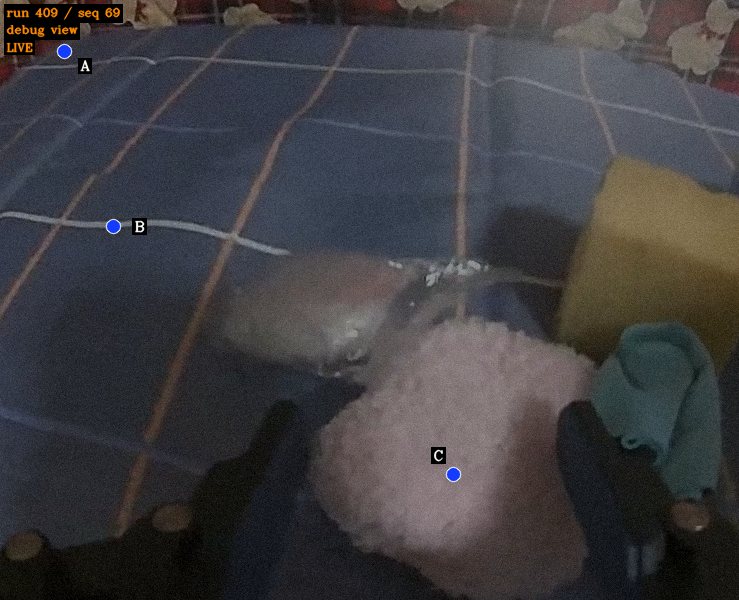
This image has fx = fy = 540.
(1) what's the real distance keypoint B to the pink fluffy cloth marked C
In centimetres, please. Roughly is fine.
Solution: 18 cm.
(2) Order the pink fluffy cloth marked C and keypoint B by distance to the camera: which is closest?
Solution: The pink fluffy cloth marked C.
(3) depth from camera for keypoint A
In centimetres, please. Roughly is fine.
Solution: 37 cm.
